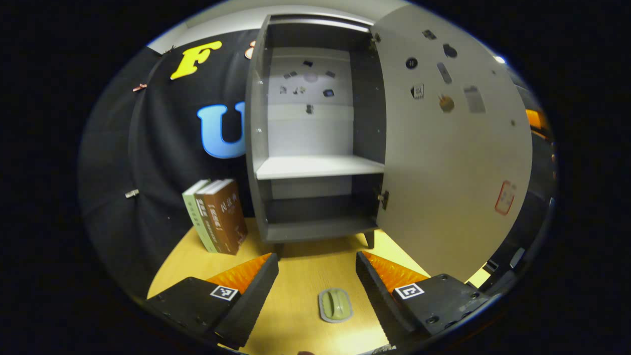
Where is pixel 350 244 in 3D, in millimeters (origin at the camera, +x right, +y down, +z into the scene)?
(128, 278, 531)

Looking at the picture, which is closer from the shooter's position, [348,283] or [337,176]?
[348,283]

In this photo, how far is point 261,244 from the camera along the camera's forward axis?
1.749 feet

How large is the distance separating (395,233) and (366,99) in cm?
50.4

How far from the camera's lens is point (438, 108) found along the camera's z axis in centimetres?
20.4

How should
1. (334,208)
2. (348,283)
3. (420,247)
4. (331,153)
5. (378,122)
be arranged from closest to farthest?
(420,247)
(348,283)
(378,122)
(334,208)
(331,153)

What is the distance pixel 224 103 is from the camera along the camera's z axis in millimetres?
620

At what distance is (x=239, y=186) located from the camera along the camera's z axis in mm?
751

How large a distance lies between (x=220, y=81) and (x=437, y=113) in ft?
2.979

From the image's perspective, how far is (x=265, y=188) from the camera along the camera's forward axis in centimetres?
47.4

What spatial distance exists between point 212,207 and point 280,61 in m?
0.700

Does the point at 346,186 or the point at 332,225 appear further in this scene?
the point at 346,186

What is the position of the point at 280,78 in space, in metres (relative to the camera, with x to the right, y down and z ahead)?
(-0.146, -0.468, 0.535)

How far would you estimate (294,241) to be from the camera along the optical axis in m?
0.396

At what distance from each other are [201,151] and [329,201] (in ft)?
2.210

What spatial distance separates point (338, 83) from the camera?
1.915 feet

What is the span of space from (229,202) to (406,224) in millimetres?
536

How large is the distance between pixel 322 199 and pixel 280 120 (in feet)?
1.310

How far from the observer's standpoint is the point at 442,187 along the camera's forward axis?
22.3 centimetres

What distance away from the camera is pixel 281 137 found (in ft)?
1.996

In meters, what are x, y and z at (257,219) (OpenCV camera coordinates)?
(-0.149, 0.123, 0.379)

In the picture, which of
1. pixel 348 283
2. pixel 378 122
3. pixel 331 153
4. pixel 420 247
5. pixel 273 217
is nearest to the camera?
pixel 420 247

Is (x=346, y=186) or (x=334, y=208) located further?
(x=346, y=186)
